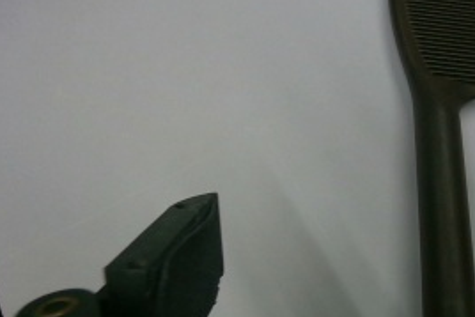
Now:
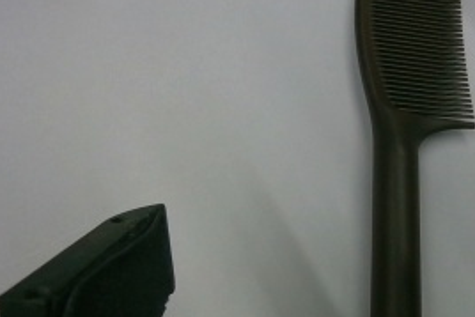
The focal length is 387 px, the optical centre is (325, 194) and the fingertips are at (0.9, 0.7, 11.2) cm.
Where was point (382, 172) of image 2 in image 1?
[425, 133]
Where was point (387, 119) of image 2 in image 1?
[426, 85]
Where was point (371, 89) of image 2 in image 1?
[408, 59]
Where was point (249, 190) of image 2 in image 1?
[291, 174]
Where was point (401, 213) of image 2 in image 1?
[447, 171]
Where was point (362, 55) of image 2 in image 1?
[398, 30]
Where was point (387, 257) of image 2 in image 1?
[435, 214]
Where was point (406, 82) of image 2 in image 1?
[443, 52]
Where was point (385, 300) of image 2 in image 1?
[436, 256]
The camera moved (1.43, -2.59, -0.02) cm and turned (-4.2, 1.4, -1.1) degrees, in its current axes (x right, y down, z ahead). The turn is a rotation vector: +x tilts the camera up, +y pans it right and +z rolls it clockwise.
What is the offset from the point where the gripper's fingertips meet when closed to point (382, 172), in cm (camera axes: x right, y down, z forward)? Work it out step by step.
Match in image 1: (425, 133)
Lens distortion: small
Corrected for the turn = (425, 133) rotated by (4.2, -1.4, 1.1) degrees = (418, 106)
Shift in y = 106 - 172 = -66 px
Pixels from centre = 106 - 194 = -88 px
Depth = (focal length · move down - pixels from centre · move ahead) / shift = (387 · (-2.59) - (-88) · (-0.02)) / (-66) = (-1002.33 - 1.76) / (-66) = -1004.09 / (-66) = 15.2 cm
Right of the camera = (x - centre x) · depth / focal length = (382 - 325) · 15.2 / 387 = 2.2 cm
Down from the camera = (y - centre y) · depth / focal length = (172 - 194) · 15.2 / 387 = -0.9 cm
From the fingertips = (right, down, depth) - fingertips = (2.2, -0.9, 15.2) - (0.9, 0.7, 11.2) = (1.3, -1.6, 4.0) cm
Between the fingers? no
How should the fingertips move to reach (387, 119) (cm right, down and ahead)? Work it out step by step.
Match in image 1: (426, 85)
Lens distortion: small
Corrected for the turn = (426, 85) rotated by (4.2, -1.4, 1.1) degrees = (421, 56)
Shift in y = 56 - 119 = -63 px
Pixels from centre = 56 - 194 = -138 px
Depth = (focal length · move down - pixels from centre · move ahead) / shift = (387 · (-2.59) - (-138) · (-0.02)) / (-63) = (-1002.33 - 2.76) / (-63) = -1005.09 / (-63) = 16.0 cm
Right of the camera = (x - centre x) · depth / focal length = (387 - 325) · 16.0 / 387 = 2.6 cm
Down from the camera = (y - centre y) · depth / focal length = (119 - 194) · 16.0 / 387 = -3.1 cm
From the fingertips = (right, down, depth) - fingertips = (2.6, -3.1, 16.0) - (0.9, 0.7, 11.2) = (1.7, -3.8, 4.8) cm
Between the fingers? no
